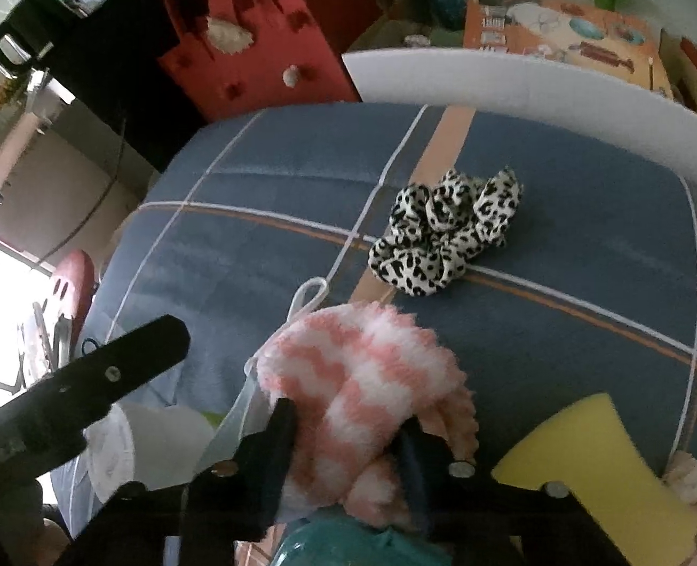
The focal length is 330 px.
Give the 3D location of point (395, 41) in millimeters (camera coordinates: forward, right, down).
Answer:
(285, 52, -267)

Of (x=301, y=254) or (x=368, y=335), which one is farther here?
(x=301, y=254)

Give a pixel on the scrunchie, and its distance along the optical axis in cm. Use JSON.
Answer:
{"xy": [446, 233], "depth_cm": 17.7}

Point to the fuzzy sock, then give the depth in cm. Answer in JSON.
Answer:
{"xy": [361, 372], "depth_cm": 10.6}

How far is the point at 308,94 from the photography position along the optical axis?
1.181 ft

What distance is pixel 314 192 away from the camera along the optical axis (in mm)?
245

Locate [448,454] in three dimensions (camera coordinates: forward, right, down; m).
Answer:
(0.076, 0.027, 0.045)

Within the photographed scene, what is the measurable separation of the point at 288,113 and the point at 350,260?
21.9cm

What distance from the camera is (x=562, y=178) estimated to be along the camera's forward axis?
181 mm

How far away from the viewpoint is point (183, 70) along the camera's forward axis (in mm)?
371

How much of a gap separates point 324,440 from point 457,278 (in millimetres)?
120

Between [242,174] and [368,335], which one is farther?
[242,174]

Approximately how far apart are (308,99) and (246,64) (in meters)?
0.103

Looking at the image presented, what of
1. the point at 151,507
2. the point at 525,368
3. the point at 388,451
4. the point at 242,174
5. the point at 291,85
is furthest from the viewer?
the point at 291,85

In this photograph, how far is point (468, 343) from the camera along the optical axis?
0.160 meters

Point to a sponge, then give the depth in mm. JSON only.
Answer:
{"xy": [595, 457], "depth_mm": 83}

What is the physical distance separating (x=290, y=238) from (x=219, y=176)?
139 millimetres

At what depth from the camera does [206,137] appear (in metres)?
0.378

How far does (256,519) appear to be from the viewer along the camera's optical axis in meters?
0.056

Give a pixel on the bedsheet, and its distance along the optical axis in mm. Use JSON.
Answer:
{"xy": [574, 201], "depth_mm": 172}

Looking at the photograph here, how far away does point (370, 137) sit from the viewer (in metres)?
0.255
